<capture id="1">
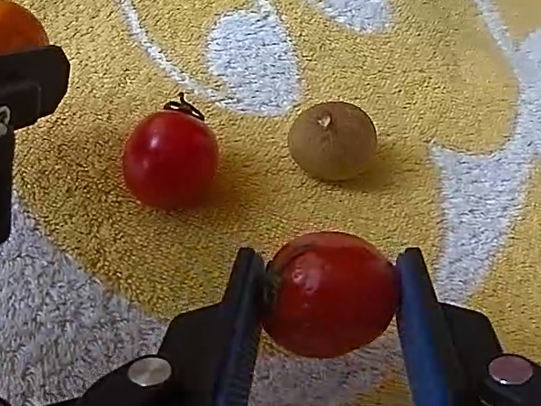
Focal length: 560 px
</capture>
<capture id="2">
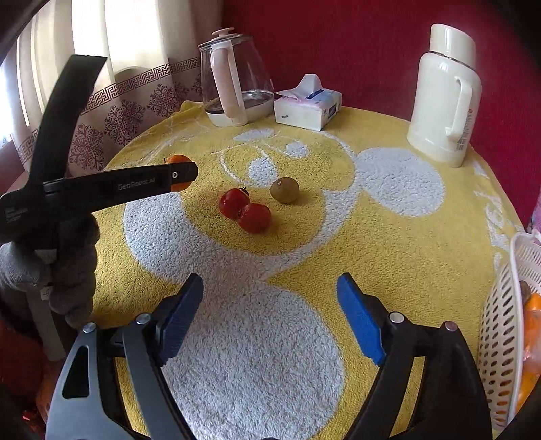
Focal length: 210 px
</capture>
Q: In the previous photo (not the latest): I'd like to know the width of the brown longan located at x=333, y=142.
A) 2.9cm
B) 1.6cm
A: A)
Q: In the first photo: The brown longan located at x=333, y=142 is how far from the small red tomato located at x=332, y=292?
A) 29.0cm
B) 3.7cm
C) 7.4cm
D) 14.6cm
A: C)
